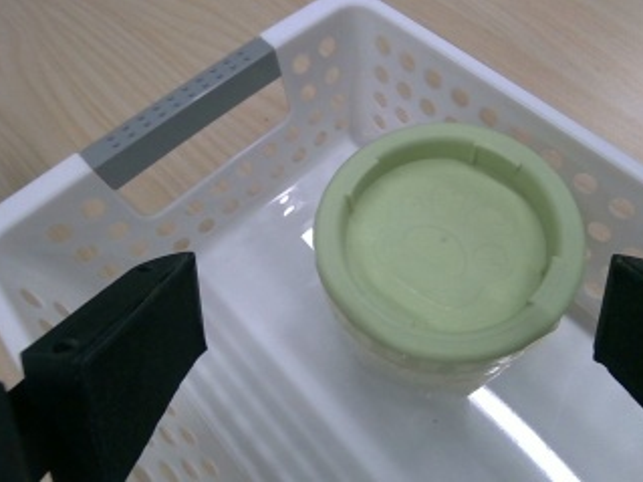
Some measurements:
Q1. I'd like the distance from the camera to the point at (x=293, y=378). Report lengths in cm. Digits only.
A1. 18.7

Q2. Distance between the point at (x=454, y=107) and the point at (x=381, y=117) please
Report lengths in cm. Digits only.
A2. 5.2

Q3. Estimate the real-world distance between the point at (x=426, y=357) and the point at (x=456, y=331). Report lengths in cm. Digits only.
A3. 1.3

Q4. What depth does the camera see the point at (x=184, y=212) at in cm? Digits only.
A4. 19.3

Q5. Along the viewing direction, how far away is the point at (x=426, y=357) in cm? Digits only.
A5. 11.3

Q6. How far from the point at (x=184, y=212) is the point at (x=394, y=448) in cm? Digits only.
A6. 13.0

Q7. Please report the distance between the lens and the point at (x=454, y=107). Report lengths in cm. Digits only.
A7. 17.2

